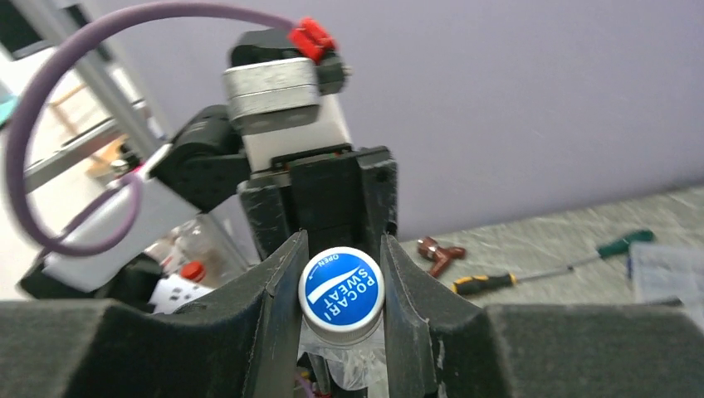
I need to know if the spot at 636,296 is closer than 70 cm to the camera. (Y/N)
Y

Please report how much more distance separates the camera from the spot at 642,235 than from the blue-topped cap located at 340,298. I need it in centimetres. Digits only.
46.1

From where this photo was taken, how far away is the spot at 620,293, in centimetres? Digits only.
54.3

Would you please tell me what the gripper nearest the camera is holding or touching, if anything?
A round blue-and-white cap

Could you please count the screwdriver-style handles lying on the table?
Two

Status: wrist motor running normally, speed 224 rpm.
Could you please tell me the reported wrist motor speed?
224 rpm

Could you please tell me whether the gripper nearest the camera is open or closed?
Closed

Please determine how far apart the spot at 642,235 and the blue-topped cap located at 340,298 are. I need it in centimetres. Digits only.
65.5

